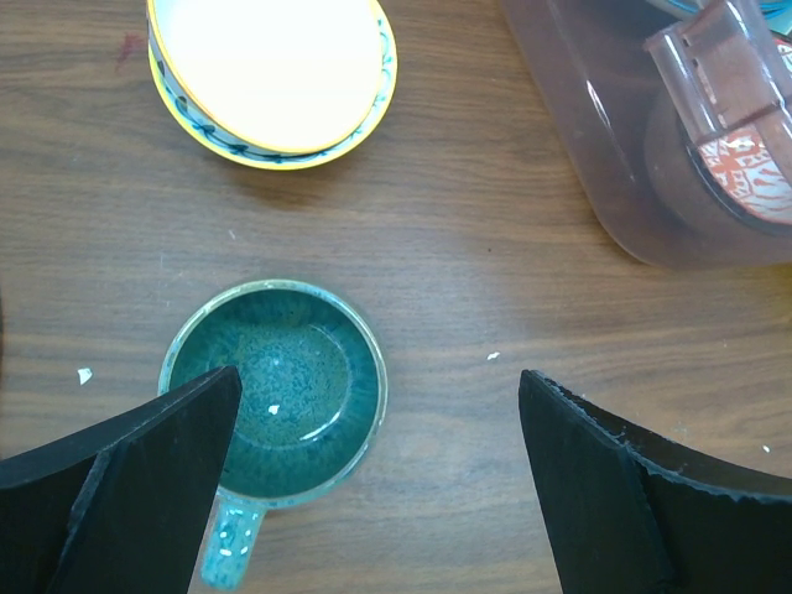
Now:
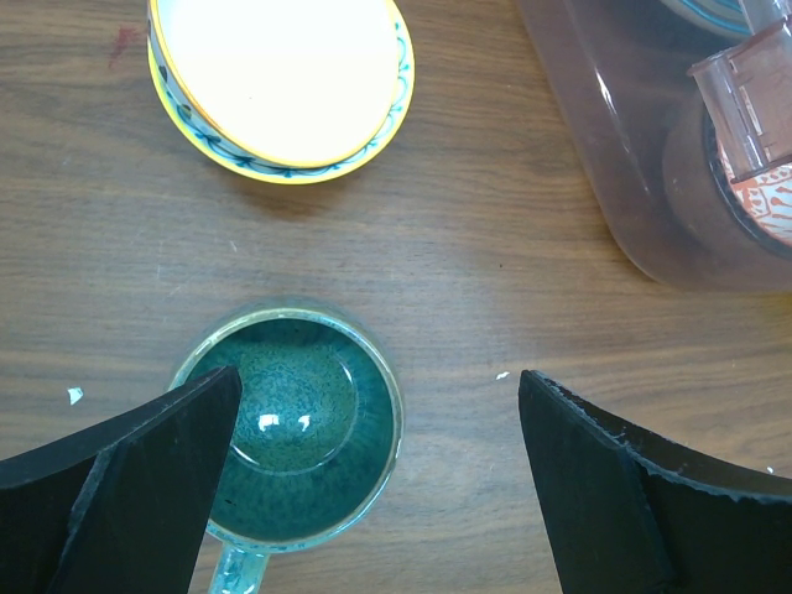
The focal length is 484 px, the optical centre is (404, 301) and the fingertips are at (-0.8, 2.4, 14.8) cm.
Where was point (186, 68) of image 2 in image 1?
[182, 62]
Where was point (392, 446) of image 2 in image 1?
[376, 414]
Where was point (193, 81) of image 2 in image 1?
[189, 73]
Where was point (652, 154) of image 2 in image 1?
[634, 140]
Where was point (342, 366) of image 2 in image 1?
[336, 346]
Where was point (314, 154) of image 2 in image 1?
[304, 140]
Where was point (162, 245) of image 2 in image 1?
[165, 234]
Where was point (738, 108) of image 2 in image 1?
[690, 77]
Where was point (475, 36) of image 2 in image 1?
[460, 33]
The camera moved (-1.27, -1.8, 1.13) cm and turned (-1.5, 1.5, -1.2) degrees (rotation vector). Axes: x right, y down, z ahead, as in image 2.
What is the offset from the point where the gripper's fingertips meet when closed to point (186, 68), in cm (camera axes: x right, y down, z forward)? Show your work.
Same point in image 1: (182, 62)
Lens distortion: small
Corrected for the turn = (182, 62) rotated by (1.5, -1.5, 1.2) degrees = (169, 38)
Parallax in y = 38 - 68 = -30 px
Pixels from centre = 38 - 301 = -263 px
Depth = (focal length · move down - pixels from centre · move ahead) / parallax = (484 · (-1.8) - (-263) · 1.13) / (-30) = (-871.2 - (-297.19)) / (-30) = -574.01 / (-30) = 19.1 cm
Right of the camera = (x - centre x) · depth / focal length = (186 - 404) · 19.1 / 484 = -8.6 cm
Down from the camera = (y - centre y) · depth / focal length = (68 - 301) · 19.1 / 484 = -9.2 cm
Offset = (right, down, depth) - fingertips = (-8.6, -9.2, 19.1) - (-0.8, 2.4, 14.8) = (-7.8, -11.6, 4.3) cm
Would closing now pinch that exact spot? no
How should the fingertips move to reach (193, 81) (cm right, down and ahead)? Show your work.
Same point in image 1: (189, 73)
Lens distortion: small
Corrected for the turn = (189, 73) rotated by (1.5, -1.5, 1.2) degrees = (176, 50)
Parallax in y = 50 - 81 = -31 px
Pixels from centre = 50 - 301 = -251 px
Depth = (focal length · move down - pixels from centre · move ahead) / parallax = (484 · (-1.8) - (-251) · 1.13) / (-31) = (-871.2 - (-283.63)) / (-31) = -587.57 / (-31) = 19.0 cm
Right of the camera = (x - centre x) · depth / focal length = (193 - 404) · 19.0 / 484 = -8.3 cm
Down from the camera = (y - centre y) · depth / focal length = (81 - 301) · 19.0 / 484 = -8.6 cm
Offset = (right, down, depth) - fingertips = (-8.3, -8.6, 19.0) - (-0.8, 2.4, 14.8) = (-7.5, -11.0, 4.2) cm
Would closing now pinch that exact spot? no
